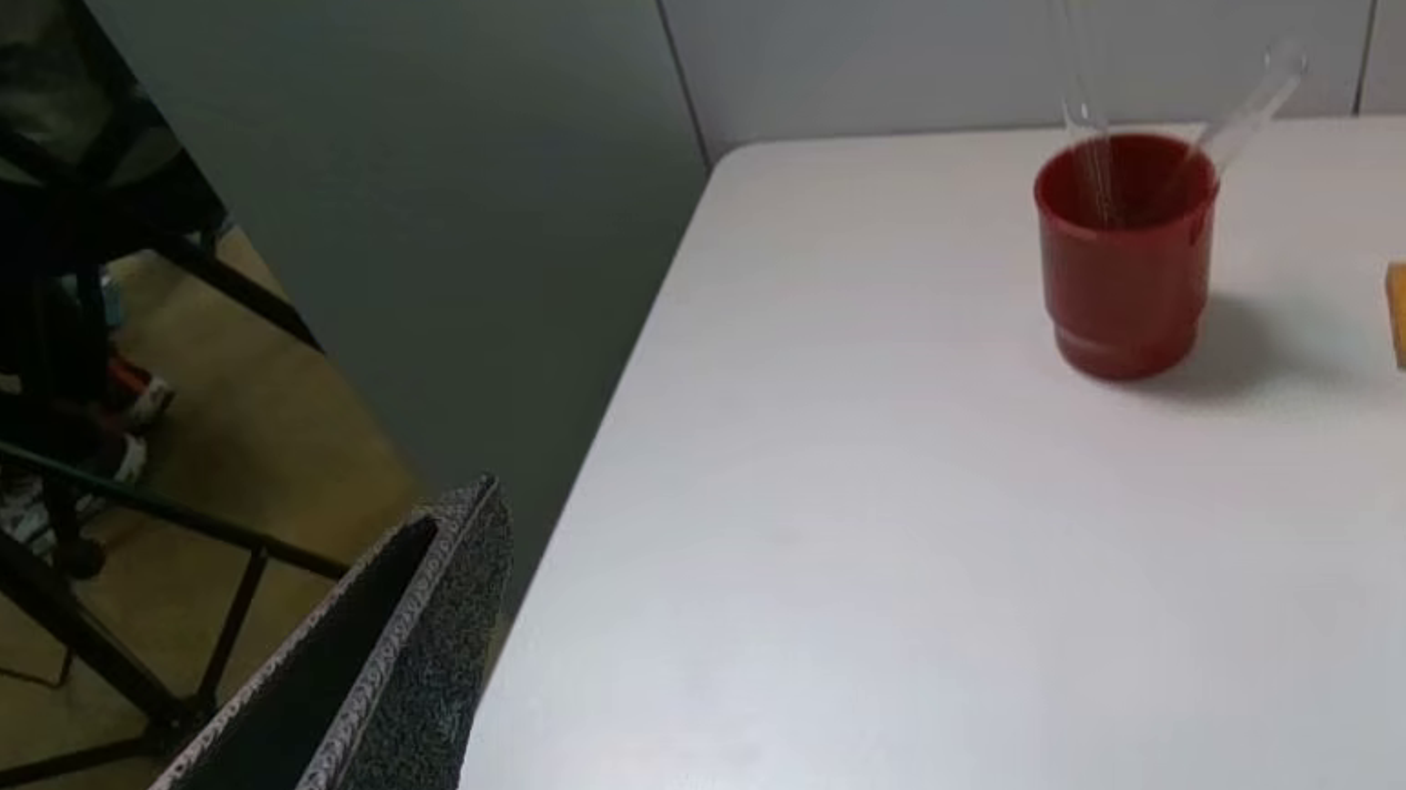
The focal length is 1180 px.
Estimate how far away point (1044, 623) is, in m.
0.485
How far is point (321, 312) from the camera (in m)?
1.012
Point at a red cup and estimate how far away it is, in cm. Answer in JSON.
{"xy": [1122, 266], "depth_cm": 51.3}
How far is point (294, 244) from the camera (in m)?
0.949
